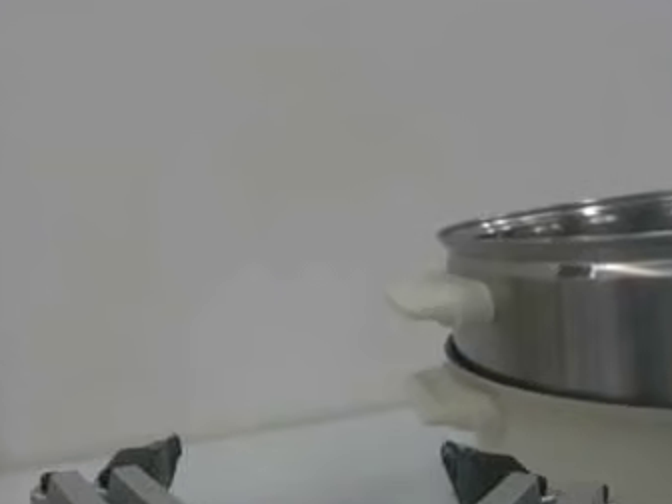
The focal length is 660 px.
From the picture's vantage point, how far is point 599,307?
29.7 centimetres

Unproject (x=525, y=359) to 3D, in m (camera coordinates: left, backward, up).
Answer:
(-0.093, -0.329, -0.053)

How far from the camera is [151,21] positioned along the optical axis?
2.150ft

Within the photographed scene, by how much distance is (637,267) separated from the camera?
0.286m

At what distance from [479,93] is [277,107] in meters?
0.215

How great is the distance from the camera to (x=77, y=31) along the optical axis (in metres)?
0.645

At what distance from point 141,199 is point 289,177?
156 millimetres

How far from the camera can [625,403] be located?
0.292 metres

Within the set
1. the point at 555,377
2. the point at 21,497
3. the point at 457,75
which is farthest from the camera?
the point at 457,75

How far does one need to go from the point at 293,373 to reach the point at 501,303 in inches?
16.74

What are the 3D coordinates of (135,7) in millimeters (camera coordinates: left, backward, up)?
(200, -651, 242)

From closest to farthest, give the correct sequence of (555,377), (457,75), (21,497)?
(555,377), (21,497), (457,75)

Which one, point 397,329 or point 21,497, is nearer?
point 21,497

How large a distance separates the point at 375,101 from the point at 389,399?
12.86 inches

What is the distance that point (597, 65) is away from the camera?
2.421ft

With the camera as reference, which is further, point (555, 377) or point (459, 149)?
point (459, 149)

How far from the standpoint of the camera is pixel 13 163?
2.141 ft

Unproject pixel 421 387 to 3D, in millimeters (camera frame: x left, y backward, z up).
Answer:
(-51, -398, -82)

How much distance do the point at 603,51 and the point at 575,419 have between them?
0.545 meters

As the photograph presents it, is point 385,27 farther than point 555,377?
Yes

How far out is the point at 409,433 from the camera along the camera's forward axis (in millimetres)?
666

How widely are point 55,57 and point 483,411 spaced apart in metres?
0.540

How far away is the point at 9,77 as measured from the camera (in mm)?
642
